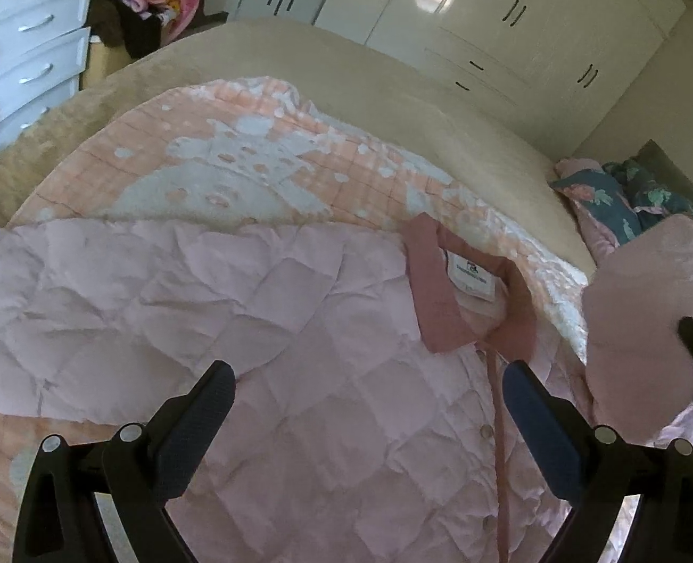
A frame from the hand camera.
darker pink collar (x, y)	x=452, y=299
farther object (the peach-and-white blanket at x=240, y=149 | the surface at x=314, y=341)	peach-and-white blanket at x=240, y=149
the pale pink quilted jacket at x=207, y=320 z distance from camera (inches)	9.2
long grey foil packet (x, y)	no long grey foil packet visible
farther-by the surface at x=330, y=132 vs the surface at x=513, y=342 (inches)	4.9
